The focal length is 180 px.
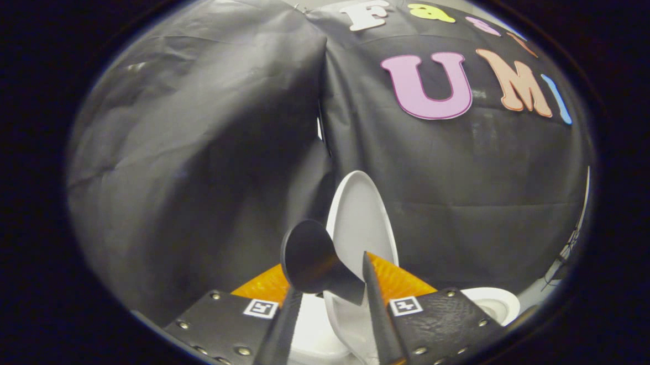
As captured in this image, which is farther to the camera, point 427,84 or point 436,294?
point 427,84

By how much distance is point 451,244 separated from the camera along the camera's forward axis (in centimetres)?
50.3

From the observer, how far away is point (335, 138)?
0.550 meters

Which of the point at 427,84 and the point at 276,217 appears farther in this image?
the point at 427,84

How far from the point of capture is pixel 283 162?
1.399 ft

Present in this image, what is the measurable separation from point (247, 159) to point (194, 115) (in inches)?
6.13

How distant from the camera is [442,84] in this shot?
0.454 metres

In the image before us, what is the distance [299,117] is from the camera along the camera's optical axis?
0.470m

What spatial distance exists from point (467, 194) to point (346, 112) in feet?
1.691

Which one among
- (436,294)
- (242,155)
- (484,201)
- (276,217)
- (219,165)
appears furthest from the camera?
(484,201)

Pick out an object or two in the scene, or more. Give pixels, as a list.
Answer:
- bowl (494, 301)

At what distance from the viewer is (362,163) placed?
579 mm

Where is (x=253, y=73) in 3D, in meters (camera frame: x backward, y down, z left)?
(-0.335, -0.302, 0.175)

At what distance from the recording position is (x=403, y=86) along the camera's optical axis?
54.1cm

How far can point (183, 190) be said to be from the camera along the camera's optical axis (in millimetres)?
234

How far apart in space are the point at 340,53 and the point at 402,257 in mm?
1030

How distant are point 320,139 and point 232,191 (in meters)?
0.348

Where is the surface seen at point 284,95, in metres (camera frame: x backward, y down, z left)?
(-0.401, -0.250, 0.105)
